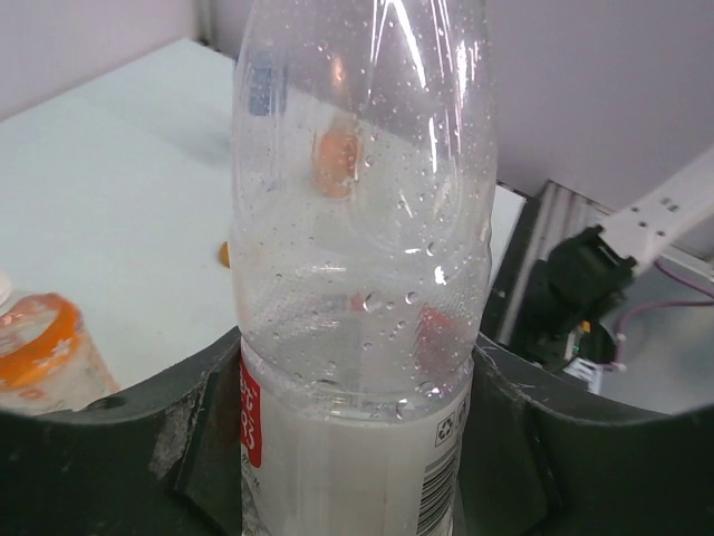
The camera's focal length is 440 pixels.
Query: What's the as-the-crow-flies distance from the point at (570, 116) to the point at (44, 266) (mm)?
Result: Somewhere around 759 mm.
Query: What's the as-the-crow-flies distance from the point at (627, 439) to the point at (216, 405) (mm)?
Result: Somewhere around 80 mm.
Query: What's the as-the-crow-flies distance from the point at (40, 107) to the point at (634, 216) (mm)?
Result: Somewhere around 804 mm.
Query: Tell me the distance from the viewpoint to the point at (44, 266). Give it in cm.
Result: 48.1 cm or so.
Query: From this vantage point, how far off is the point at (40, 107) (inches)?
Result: The depth is 25.3 in.
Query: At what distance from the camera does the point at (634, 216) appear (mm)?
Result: Roughly 440 mm.
